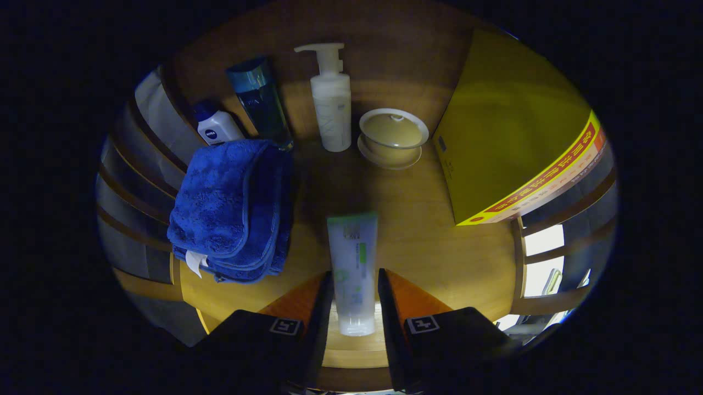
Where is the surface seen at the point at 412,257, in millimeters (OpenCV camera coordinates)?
(69, 75, 205)

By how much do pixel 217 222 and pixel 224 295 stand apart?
142 millimetres

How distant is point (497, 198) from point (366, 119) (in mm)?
190

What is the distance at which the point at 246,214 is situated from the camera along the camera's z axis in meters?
0.144

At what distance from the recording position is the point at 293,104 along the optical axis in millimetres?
215

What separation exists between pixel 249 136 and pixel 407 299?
0.350 meters

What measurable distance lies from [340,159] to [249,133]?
0.180 m

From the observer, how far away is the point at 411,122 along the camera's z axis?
0.680ft

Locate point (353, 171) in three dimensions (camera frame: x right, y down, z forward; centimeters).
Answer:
(-0.5, -5.5, 25.4)

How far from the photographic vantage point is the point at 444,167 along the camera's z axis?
0.245 meters

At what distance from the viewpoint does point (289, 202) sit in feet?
0.677

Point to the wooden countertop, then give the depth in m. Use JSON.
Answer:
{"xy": [428, 247], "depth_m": 0.210}

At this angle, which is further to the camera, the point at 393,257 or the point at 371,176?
the point at 371,176

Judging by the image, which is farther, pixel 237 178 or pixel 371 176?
pixel 371 176

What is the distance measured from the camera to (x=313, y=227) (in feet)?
0.722

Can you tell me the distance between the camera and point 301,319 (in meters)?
0.071

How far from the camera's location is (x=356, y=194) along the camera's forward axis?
0.786ft

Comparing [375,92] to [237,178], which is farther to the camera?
[375,92]
